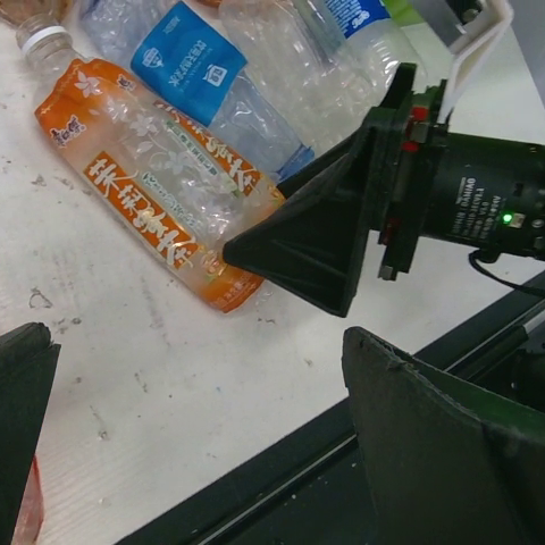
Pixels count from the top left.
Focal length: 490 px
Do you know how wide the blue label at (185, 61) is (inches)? 2.4 in.
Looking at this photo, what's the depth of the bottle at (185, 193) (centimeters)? 29.9 cm.
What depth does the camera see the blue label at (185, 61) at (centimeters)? 31.9 cm.
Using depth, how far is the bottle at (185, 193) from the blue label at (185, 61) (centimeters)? 9.2 cm.
